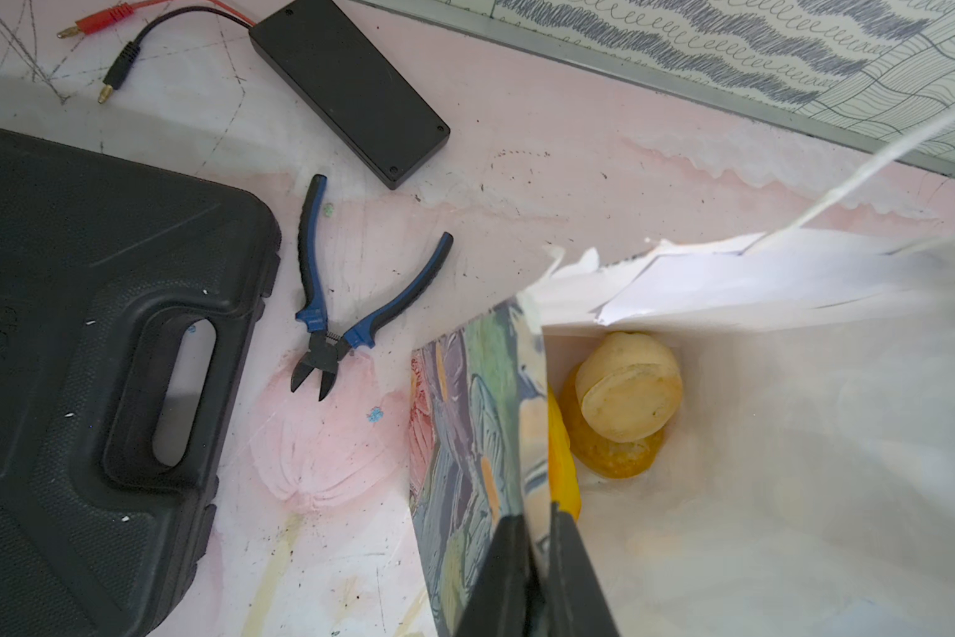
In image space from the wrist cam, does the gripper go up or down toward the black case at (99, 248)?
Up.

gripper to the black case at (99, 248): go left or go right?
Left.

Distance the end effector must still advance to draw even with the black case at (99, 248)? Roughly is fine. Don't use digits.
Fifteen centimetres.

